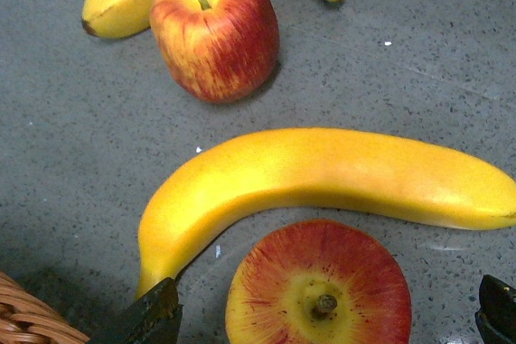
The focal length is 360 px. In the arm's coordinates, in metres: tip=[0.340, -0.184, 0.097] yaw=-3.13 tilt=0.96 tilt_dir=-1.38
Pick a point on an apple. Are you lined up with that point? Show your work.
Apple: pixel (319, 339)
Where the gripper would land if lowered vertically: (329, 294)
Gap right in the picture ≈ -0.003 m
Gap up in the picture ≈ -0.014 m
Picture right, in the arm's axes = (cos(yaw), sin(yaw)) = (cos(-3.13), sin(-3.13)) = (-1.000, -0.012)
Picture up, in the arm's axes = (-sin(yaw), cos(yaw)) = (0.012, -1.000)
Move = gap right × picture right + gap up × picture up = -0.003 × (-1.000, -0.012) + (-0.014) × (0.012, -1.000) = (0.003, 0.014) m
New position = tip + move = (0.340, -0.184) + (0.003, 0.014) = (0.343, -0.170) m
Length of the move = √(0.003² + 0.014²) = 0.014 m
Lined up (within 0.02 m)? 0.014 < 0.02, so yes
